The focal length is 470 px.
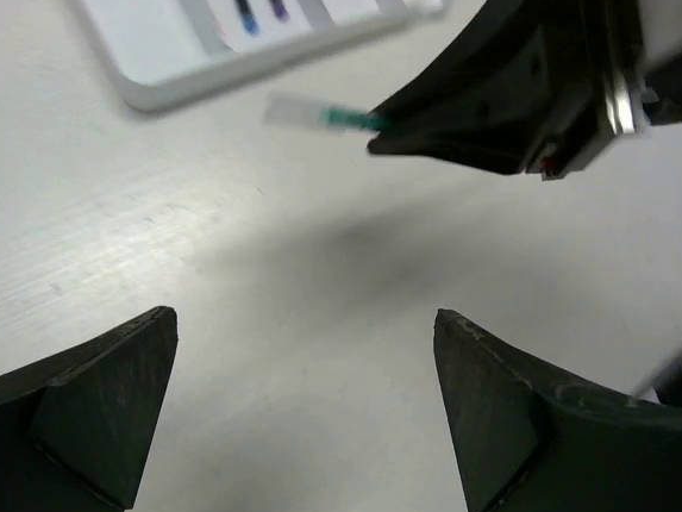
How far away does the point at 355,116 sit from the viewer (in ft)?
0.752

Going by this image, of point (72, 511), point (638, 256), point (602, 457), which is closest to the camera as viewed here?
point (602, 457)

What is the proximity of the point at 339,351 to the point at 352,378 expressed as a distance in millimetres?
24

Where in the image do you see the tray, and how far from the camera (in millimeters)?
[168,93], 346 millimeters

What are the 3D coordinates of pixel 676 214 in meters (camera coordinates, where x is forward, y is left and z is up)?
(0.580, -0.405, 0.049)

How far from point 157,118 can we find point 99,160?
5.5 centimetres

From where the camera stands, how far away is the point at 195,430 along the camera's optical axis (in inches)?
12.96

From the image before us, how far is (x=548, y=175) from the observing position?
22.9cm

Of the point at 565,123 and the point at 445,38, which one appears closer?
the point at 565,123

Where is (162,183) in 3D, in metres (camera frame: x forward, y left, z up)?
(0.352, 0.137, 0.055)

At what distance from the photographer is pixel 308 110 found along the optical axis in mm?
411

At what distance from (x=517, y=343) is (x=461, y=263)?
0.096m

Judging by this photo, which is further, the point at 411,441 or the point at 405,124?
the point at 411,441

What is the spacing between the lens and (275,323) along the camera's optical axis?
36.6cm

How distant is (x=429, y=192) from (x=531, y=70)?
27.9cm

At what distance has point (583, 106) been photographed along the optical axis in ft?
0.530

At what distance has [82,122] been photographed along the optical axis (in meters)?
0.337

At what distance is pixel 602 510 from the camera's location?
6.3 centimetres
